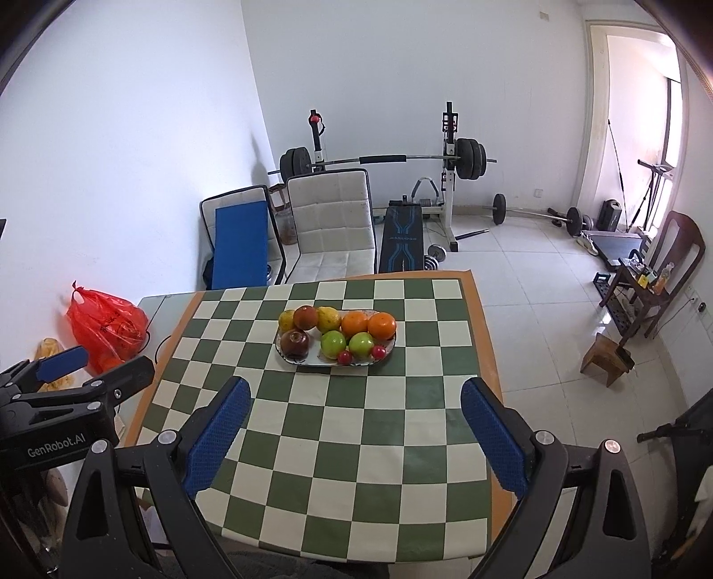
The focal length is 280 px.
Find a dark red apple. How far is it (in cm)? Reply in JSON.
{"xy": [293, 342], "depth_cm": 57.7}
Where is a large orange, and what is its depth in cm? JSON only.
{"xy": [382, 324], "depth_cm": 58.2}
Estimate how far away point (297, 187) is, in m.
1.231
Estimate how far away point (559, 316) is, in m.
1.444
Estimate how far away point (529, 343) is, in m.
1.350
